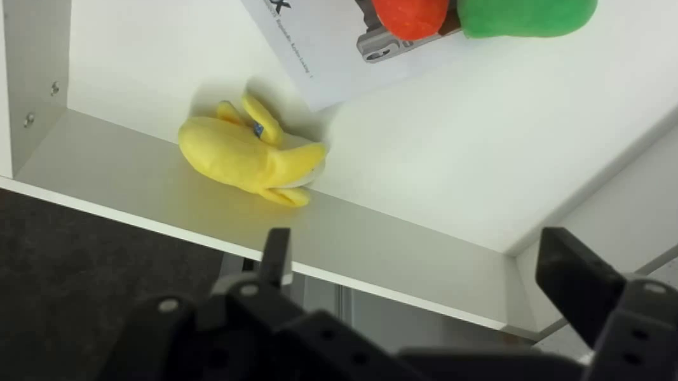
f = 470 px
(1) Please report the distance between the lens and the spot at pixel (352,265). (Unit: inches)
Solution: 16.6 in or so.
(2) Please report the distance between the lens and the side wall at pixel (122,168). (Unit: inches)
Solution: 15.5 in or so.
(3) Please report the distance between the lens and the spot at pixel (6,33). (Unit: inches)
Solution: 10.5 in or so.
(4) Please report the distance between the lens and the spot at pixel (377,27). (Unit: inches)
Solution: 13.5 in or so.
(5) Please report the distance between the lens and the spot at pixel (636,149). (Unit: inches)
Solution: 16.2 in or so.
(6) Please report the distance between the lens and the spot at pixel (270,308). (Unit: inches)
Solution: 4.3 in or so.
